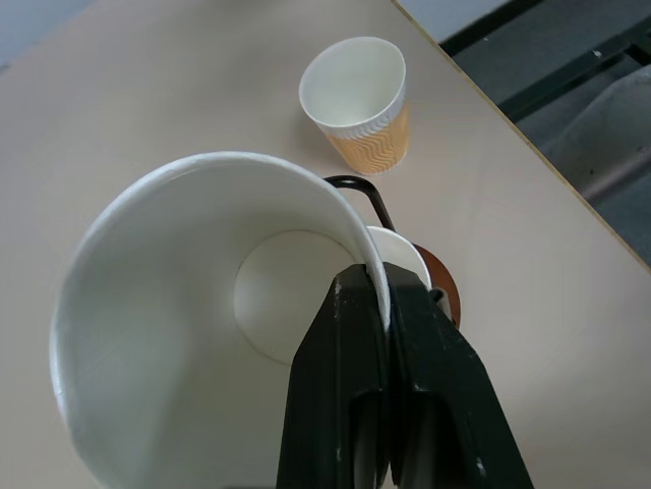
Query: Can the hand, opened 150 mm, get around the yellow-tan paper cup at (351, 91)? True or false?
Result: true
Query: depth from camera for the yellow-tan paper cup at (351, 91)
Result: Its depth is about 30 cm.
